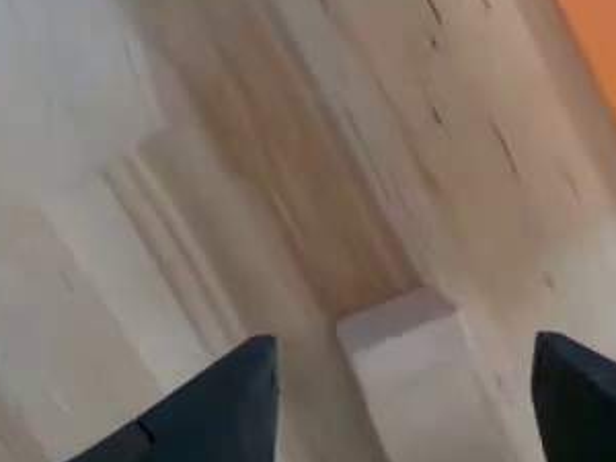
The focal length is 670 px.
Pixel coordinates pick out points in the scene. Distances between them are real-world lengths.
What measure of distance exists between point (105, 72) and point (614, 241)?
0.148 meters

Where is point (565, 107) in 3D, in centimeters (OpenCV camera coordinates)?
(7.3, -3.5, 18.4)

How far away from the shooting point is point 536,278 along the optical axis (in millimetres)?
190

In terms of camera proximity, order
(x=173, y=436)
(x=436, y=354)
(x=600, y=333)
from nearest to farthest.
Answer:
1. (x=173, y=436)
2. (x=436, y=354)
3. (x=600, y=333)

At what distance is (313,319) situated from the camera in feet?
0.611

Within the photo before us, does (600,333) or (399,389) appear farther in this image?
(600,333)

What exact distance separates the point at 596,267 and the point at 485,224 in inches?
1.46

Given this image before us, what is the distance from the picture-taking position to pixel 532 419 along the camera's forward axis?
0.196m

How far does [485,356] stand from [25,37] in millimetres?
150

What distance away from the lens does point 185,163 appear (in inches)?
7.00

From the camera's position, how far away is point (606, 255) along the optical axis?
19.1 centimetres

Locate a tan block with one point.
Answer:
(430, 421)

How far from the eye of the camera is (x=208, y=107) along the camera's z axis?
0.579 ft

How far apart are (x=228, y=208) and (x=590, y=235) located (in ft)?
0.340

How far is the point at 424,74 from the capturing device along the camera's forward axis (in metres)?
0.180

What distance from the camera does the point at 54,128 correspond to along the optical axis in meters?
0.174

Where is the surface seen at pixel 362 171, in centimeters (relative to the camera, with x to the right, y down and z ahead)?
(1.5, -1.6, 18.2)
